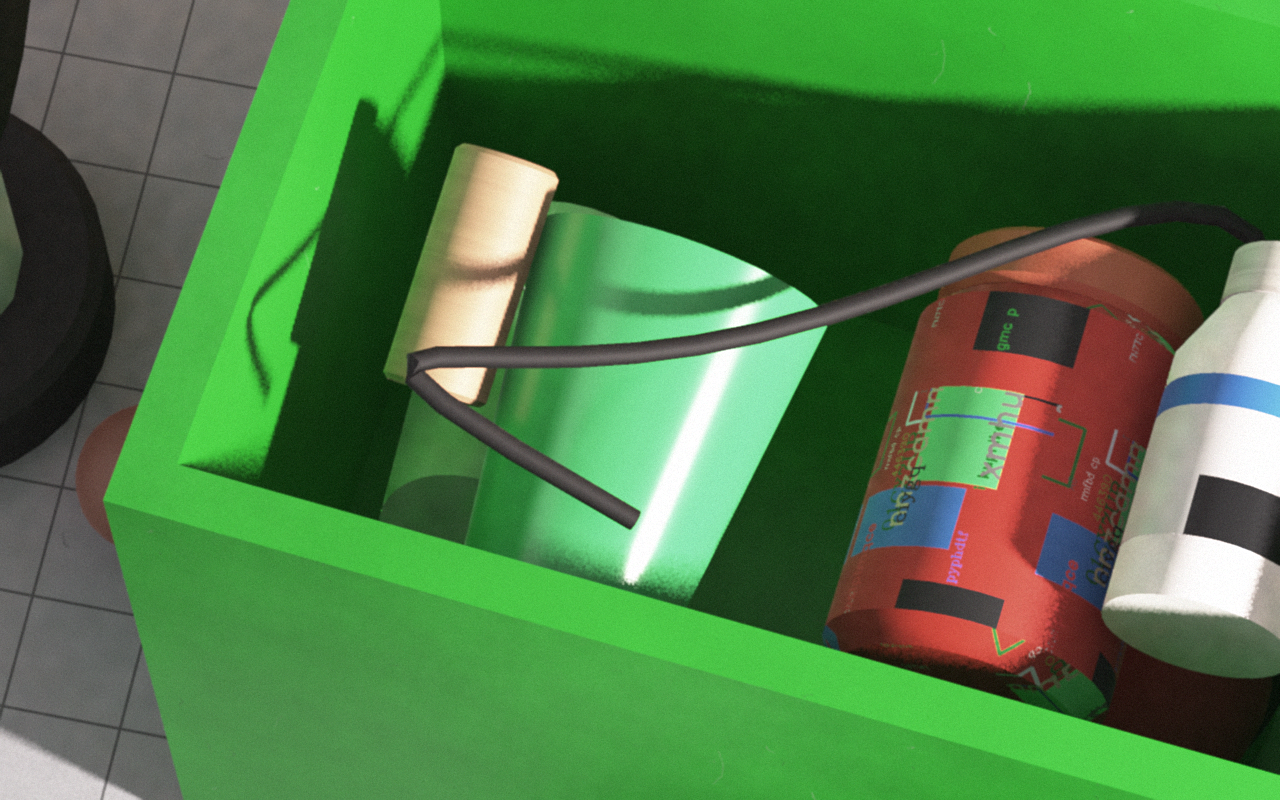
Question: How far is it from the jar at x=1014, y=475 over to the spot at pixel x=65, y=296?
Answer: 29.6 cm

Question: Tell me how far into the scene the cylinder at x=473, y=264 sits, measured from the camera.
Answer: 113.8 cm

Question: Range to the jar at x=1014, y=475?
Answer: 112.2 cm

